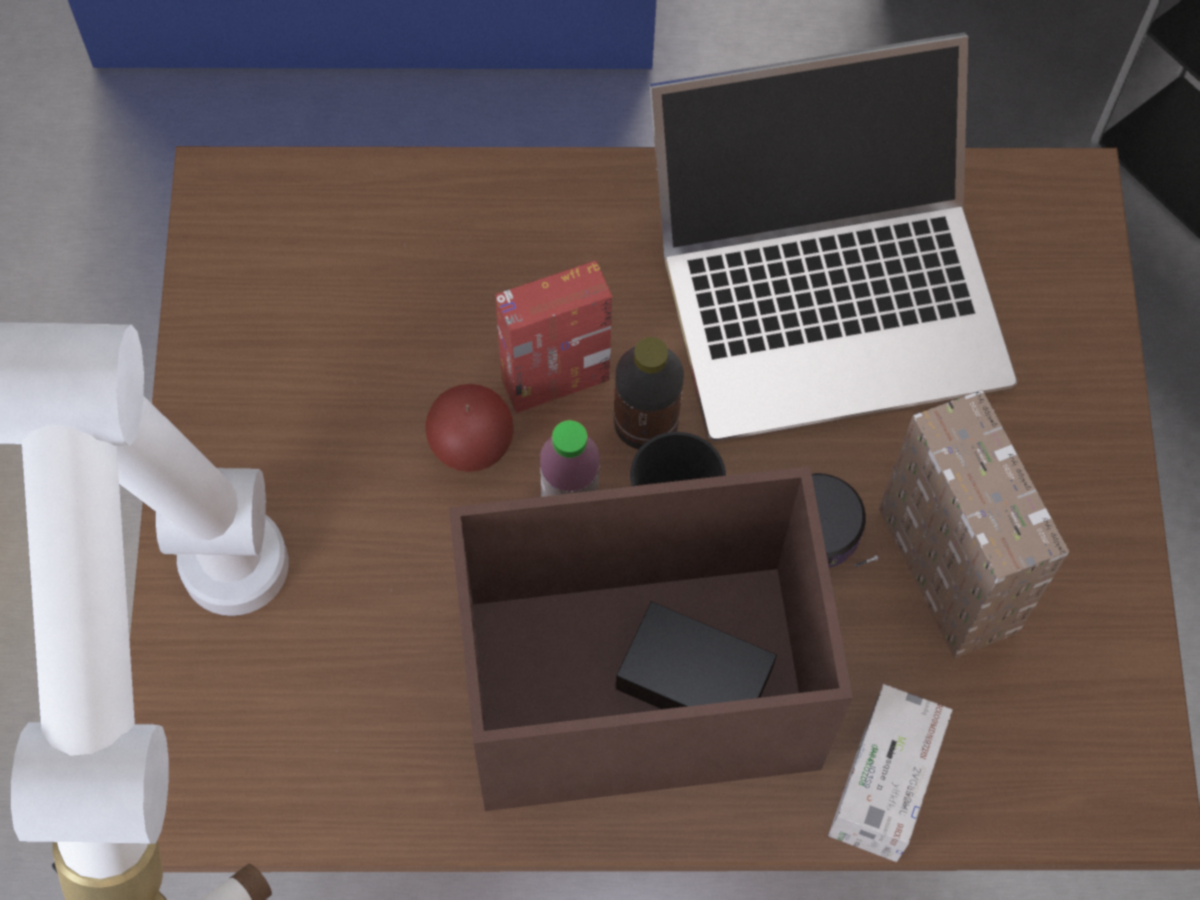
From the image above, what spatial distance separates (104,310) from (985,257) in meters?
1.497

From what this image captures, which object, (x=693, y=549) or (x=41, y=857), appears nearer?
(x=693, y=549)

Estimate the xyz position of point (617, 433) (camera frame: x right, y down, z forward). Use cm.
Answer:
(1.7, -1.6, 192.5)

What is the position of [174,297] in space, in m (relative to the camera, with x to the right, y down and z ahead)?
(-0.416, -0.149, 1.982)

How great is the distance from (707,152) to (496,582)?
0.463m

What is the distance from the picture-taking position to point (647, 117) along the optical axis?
315.3 cm

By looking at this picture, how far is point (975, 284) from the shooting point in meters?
1.984

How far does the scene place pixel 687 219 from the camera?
1970 millimetres

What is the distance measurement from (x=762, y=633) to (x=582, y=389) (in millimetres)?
296

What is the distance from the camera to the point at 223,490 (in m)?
1.643

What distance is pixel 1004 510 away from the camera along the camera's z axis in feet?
5.488

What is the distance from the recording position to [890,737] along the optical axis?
173.6 centimetres

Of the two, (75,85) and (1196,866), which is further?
(75,85)

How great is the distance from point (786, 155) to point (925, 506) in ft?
1.293

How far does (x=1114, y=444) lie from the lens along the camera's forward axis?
1.929 meters

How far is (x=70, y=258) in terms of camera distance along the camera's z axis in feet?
9.975

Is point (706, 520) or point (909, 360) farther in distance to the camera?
point (909, 360)
